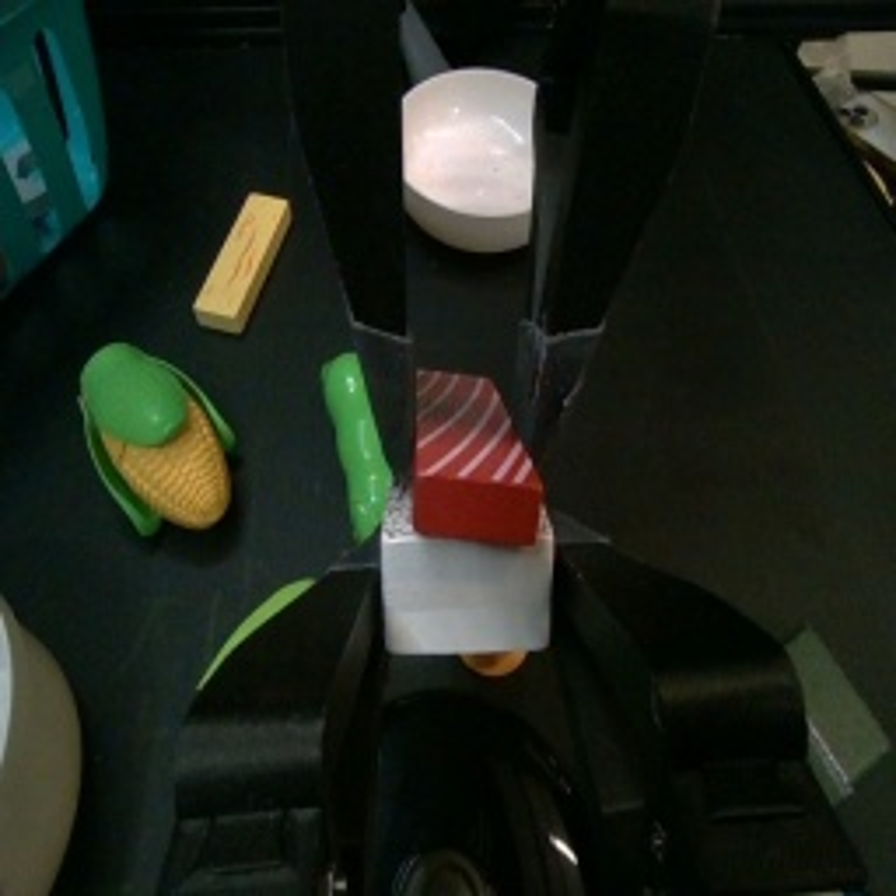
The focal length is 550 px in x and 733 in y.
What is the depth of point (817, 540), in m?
0.251
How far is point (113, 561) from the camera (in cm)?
23.7
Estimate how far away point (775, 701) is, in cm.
7.2
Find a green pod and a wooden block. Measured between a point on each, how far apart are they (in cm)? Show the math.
Green pod: at (358, 446), depth ≈ 23.4 cm
Wooden block: at (243, 257), depth ≈ 30.2 cm
Gap in the image plane ≈ 10.9 cm
Depth gap = 30.2 − 23.4 = 6.8 cm
Straight-line distance = √(gap in the image plane² + depth gap²) = √(10.9² + 6.8²) = 12.8 cm
